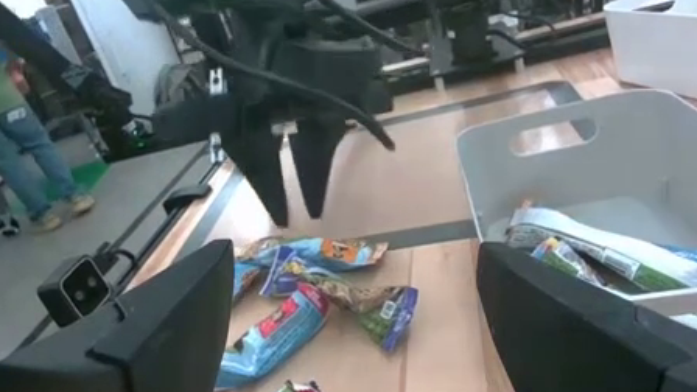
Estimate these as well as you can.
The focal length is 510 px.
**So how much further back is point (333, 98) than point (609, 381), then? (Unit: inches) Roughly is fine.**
10

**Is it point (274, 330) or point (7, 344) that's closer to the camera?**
point (274, 330)

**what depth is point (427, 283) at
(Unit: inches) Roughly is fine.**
14

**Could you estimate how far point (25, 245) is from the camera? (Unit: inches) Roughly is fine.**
107

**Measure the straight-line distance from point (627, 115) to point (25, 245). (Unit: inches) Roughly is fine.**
123

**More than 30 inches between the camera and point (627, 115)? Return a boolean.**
false

